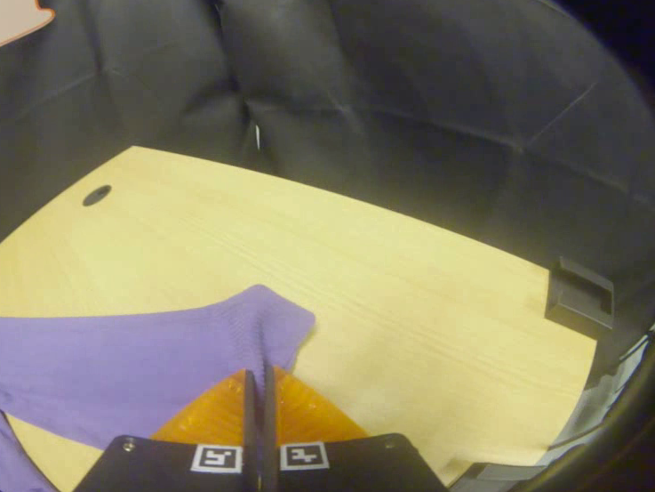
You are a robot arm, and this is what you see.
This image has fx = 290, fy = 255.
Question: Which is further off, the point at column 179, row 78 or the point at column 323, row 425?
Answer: The point at column 179, row 78.

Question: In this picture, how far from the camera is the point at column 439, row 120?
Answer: 16.4 in.

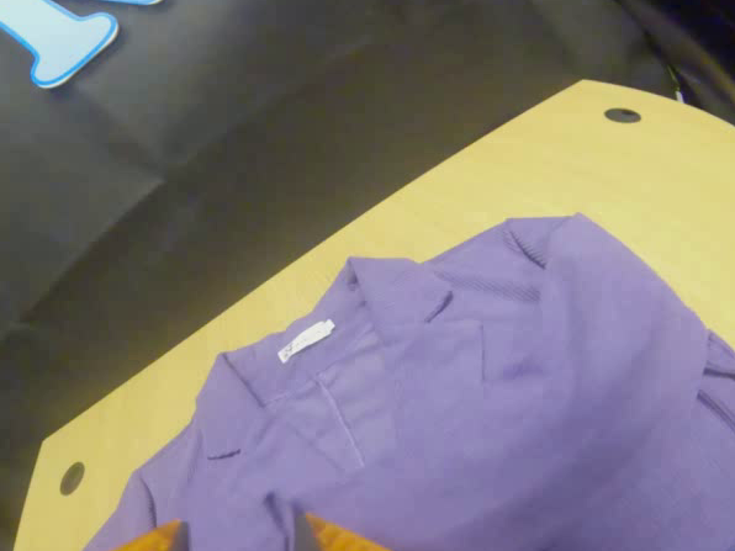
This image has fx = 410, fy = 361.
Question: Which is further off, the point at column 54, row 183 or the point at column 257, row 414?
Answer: The point at column 54, row 183.

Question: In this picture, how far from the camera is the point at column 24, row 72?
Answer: 10.3 in.

